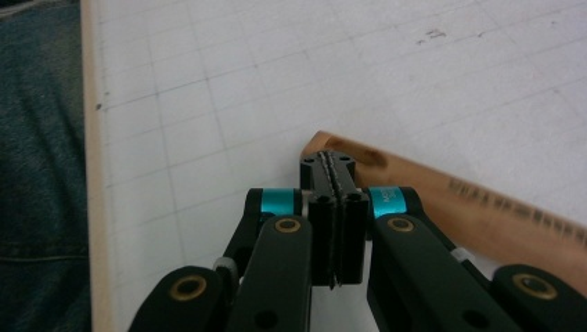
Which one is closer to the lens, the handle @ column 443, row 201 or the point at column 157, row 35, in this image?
The handle @ column 443, row 201

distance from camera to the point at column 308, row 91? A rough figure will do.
5 in

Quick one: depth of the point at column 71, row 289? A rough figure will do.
8 in

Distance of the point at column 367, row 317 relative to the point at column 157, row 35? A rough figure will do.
6 in

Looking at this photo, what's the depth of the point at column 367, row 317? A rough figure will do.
4 in

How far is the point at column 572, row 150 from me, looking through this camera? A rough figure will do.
5 in

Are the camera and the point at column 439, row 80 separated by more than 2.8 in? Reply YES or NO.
YES

